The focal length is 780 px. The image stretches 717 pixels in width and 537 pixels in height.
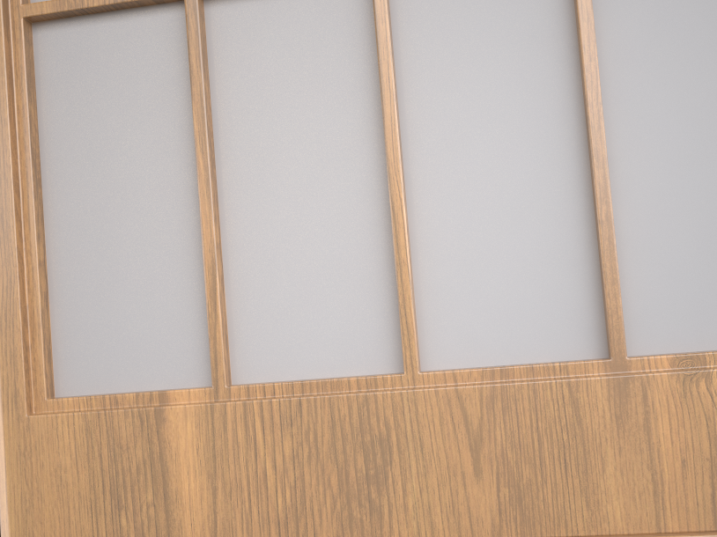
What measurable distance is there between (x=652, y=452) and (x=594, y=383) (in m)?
0.05

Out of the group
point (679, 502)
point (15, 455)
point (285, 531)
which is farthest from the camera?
point (15, 455)

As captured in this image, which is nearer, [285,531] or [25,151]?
[285,531]

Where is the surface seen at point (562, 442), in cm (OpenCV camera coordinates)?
(13, 11, 49)

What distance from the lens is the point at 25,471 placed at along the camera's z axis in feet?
1.81

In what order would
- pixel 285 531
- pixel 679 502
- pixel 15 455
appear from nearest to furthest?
1. pixel 679 502
2. pixel 285 531
3. pixel 15 455

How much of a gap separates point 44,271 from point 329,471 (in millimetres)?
254

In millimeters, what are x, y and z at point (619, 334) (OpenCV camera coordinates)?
(166, 42, 491)

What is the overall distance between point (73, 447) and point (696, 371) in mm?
415

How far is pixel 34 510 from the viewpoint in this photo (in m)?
0.55

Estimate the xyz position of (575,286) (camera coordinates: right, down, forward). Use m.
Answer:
(1.02, 0.08, 3.63)

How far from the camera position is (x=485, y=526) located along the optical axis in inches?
19.4

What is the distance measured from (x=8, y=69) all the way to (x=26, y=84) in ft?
0.05

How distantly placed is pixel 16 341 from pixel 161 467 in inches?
5.4

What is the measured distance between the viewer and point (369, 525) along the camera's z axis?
51 centimetres

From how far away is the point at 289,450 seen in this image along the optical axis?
1.70 feet

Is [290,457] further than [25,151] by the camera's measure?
No

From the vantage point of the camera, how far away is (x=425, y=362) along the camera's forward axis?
3.81m

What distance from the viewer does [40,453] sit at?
0.55m

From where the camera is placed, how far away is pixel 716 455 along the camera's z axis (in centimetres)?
47

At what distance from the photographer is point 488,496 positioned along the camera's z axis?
1.62ft

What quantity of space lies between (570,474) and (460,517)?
75mm
